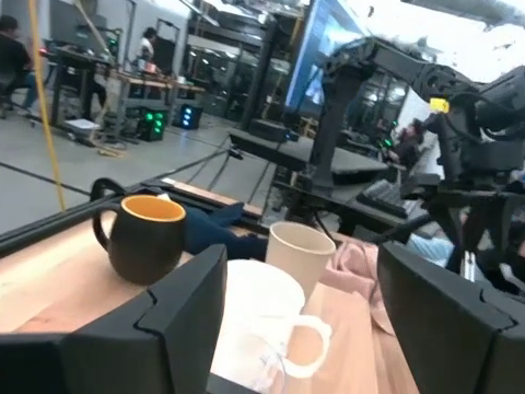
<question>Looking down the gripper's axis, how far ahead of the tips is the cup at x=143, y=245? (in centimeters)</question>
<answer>That'd be 32.6 centimeters.</answer>
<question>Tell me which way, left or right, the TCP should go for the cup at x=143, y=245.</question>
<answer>Left, that's it.</answer>
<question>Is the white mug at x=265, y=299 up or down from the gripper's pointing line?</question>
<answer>You'd move down.</answer>
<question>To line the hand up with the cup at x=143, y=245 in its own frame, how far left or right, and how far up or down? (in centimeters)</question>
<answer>The gripper should go 18.2 centimeters to the left and 16.3 centimeters down.</answer>
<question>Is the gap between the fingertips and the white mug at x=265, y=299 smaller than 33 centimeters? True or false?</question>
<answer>true</answer>
